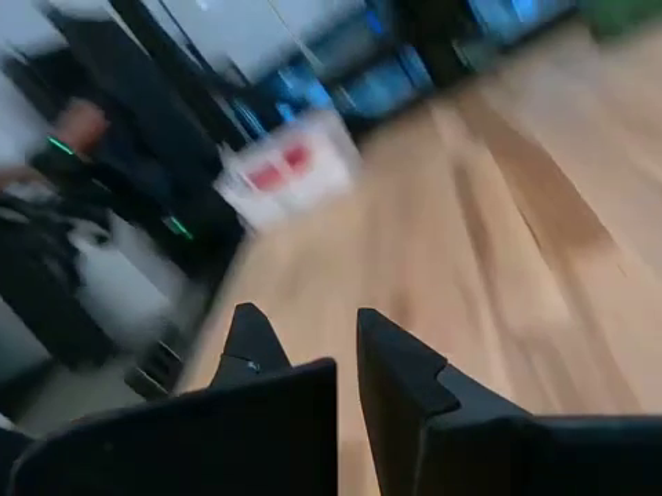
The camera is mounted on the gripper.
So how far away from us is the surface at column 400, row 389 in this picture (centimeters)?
~8.1 centimeters.

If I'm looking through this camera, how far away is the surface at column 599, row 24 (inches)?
~19.7 inches.

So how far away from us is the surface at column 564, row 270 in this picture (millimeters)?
~295 millimeters.

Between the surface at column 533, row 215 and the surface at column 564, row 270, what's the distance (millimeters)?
~72 millimeters.

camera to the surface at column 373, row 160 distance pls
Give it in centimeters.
~64.7 centimeters.

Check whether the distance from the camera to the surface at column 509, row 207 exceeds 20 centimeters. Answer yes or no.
Yes.

